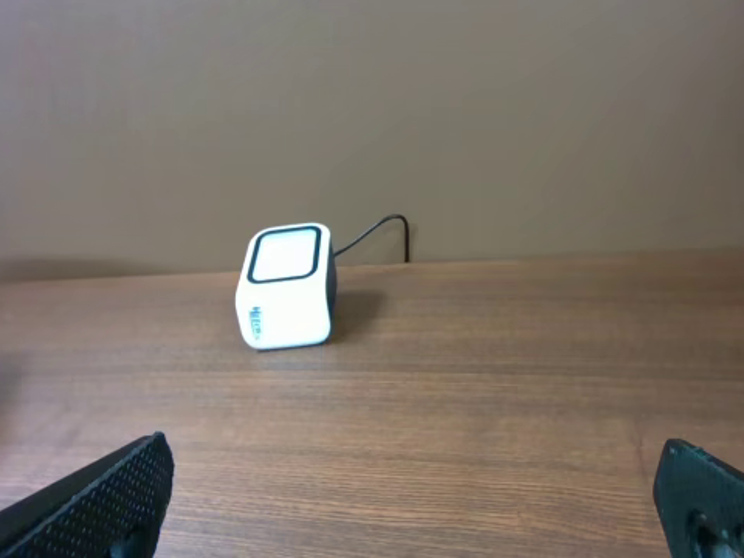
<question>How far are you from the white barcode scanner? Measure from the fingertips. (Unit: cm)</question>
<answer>40.4 centimetres</answer>
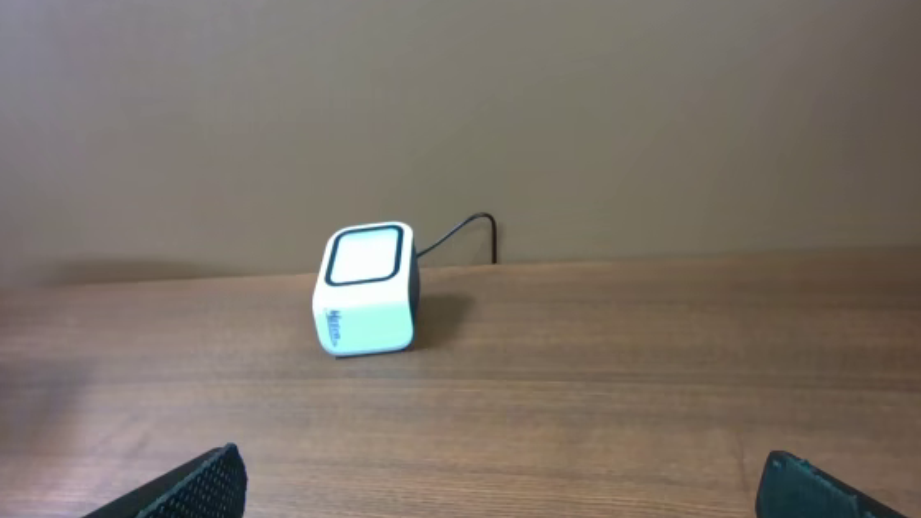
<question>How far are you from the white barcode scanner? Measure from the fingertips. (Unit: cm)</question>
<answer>40.4 centimetres</answer>
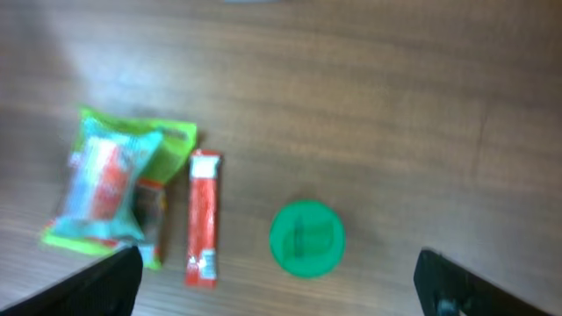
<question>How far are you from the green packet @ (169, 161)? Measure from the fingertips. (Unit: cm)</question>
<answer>26.8 centimetres</answer>
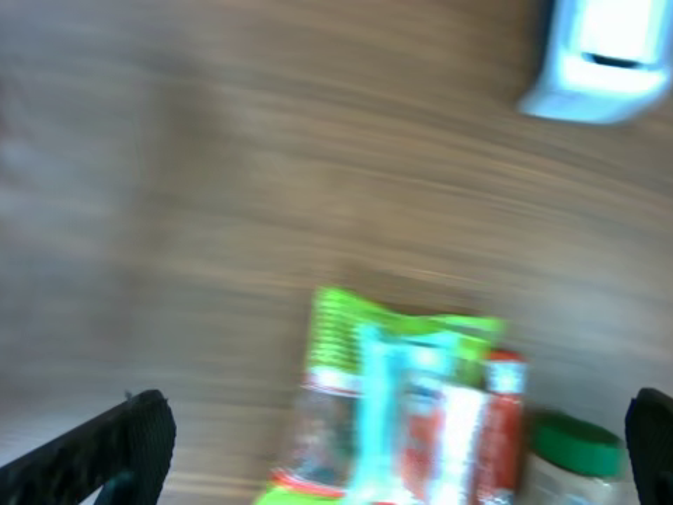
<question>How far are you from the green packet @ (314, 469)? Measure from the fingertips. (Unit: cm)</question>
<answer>25.7 centimetres</answer>
